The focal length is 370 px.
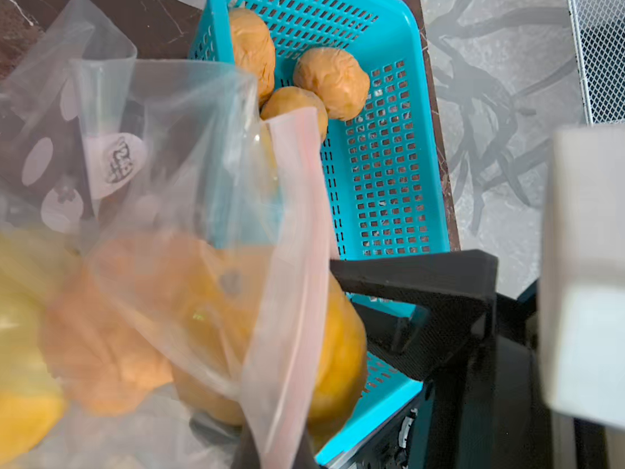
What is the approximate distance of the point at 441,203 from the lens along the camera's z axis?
413 millimetres

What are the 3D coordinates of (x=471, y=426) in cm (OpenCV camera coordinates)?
(4.4, 5.0, 11.2)

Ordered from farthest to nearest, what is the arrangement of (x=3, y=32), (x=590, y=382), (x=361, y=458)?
(x=361, y=458) > (x=3, y=32) > (x=590, y=382)

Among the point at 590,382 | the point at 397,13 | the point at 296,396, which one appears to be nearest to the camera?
the point at 590,382

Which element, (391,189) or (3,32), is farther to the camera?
(391,189)

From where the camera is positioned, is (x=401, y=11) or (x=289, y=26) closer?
(x=289, y=26)

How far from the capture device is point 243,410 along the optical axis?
0.085 meters

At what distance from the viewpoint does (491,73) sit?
2.176ft

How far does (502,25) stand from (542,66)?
9.2 centimetres

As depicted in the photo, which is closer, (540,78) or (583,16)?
(583,16)

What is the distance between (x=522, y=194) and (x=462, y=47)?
26.4 centimetres

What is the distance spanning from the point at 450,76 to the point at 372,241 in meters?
0.418

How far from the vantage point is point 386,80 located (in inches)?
16.65

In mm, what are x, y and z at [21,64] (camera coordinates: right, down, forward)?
(-200, -109, 231)

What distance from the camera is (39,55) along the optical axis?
238mm

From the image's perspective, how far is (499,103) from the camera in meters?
0.665

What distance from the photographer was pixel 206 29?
0.250 meters

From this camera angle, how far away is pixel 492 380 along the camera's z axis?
0.111 m

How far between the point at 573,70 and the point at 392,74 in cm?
35.3

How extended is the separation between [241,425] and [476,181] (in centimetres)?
70.9

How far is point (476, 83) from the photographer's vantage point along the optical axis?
68.3 cm

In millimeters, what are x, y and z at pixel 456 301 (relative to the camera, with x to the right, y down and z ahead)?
(46, 20, 128)

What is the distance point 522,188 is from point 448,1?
338mm
